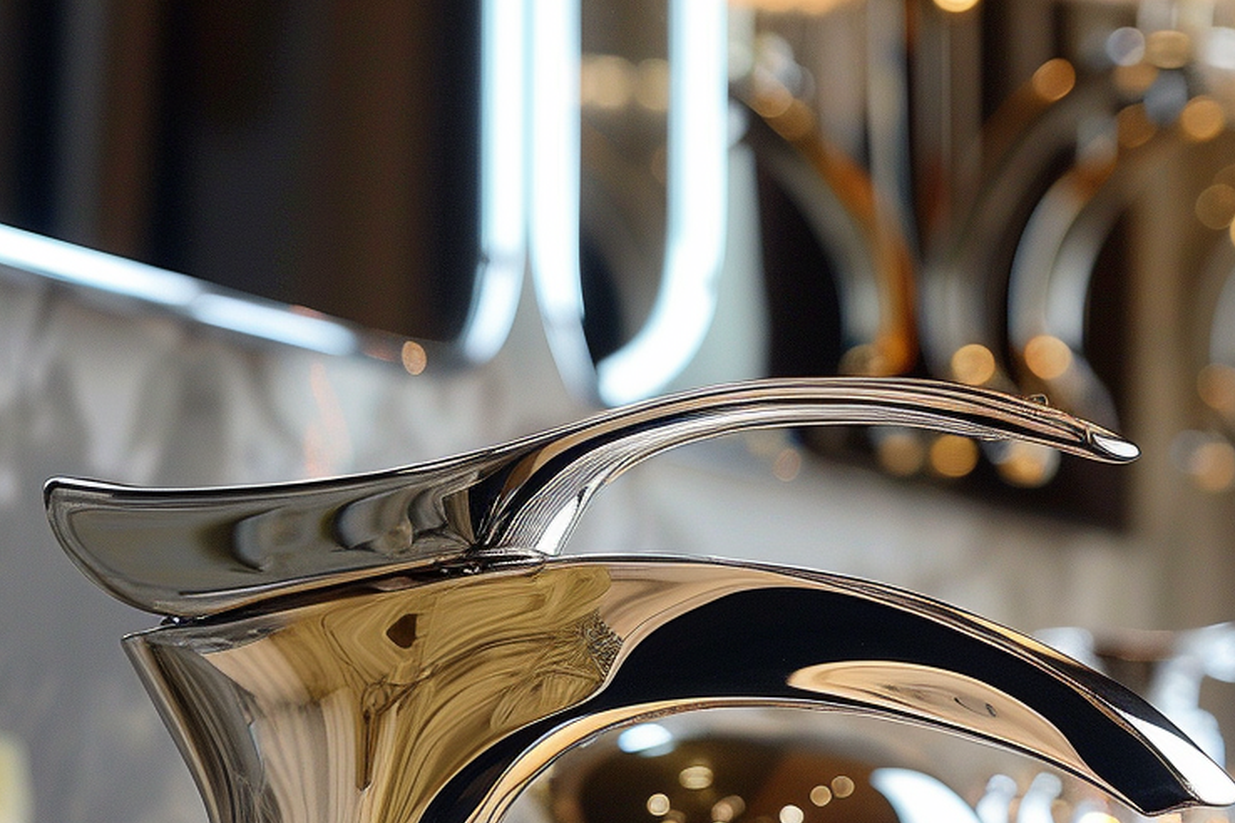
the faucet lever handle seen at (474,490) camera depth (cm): 65.6
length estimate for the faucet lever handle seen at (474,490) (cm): 19.6
